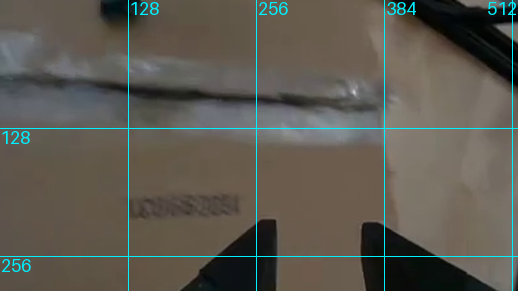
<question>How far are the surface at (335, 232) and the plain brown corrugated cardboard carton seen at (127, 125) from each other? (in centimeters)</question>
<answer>Approximately 15 centimeters</answer>
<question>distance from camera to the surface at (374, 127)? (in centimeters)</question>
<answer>Approximately 32 centimeters</answer>
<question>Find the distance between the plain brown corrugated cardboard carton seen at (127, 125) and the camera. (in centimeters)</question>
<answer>Approximately 26 centimeters</answer>
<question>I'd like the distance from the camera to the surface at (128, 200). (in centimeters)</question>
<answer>Approximately 25 centimeters</answer>
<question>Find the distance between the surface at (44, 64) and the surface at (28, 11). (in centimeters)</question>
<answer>Approximately 4 centimeters</answer>
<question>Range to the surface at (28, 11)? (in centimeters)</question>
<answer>Approximately 28 centimeters</answer>
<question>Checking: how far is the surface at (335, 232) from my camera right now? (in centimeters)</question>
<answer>Approximately 28 centimeters</answer>
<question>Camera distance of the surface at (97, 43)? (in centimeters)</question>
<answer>Approximately 28 centimeters</answer>
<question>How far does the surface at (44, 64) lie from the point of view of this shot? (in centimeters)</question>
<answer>Approximately 26 centimeters</answer>
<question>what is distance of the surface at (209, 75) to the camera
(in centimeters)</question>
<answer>Approximately 29 centimeters</answer>
